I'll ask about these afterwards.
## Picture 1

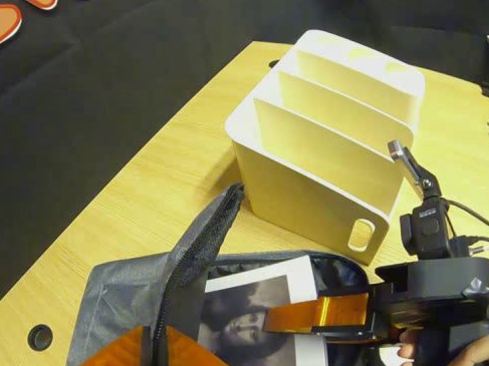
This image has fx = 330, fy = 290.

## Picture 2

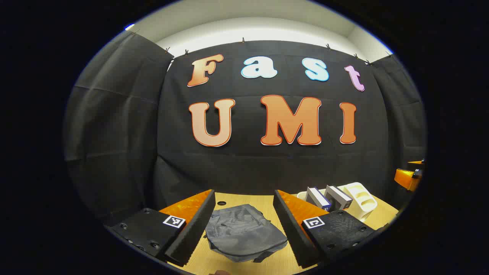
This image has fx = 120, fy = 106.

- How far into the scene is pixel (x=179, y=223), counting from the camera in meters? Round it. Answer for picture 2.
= 0.06
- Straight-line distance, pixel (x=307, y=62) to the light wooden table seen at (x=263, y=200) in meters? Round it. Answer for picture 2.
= 1.03
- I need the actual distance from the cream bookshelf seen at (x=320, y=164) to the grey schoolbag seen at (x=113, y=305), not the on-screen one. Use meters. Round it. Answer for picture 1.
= 0.39
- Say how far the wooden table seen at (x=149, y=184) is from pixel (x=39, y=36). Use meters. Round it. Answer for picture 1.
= 0.37
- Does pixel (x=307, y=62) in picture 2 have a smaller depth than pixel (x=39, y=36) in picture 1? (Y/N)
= N
